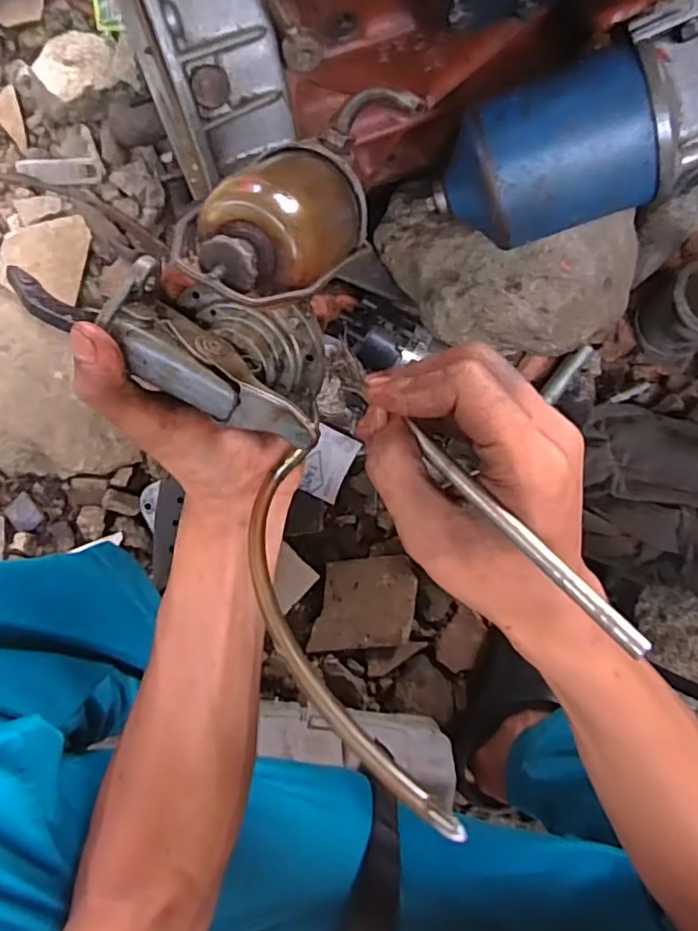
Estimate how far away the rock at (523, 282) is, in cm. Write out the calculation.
Edge pixels: (373, 244), (635, 273)
Physical span ≈ 24.4 cm
Span in pixels = √((635 − 373)² + (273 − 244)²) = 264 px
Focal length ≈ 620 px
Distance = focal length × physical span / span in pixels = 620 × 24.4 / 264 = 57.3 cm
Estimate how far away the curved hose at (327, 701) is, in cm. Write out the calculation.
Edge pixels: (290, 453), (457, 843)
Physical span ≈ 17.7 cm
Span in pixels = √((457 − 290)² + (843 − 453)²) = 424 px
Distance = focal length × physical span / span in pixels = 620 × 17.7 / 424 = 25.9 cm
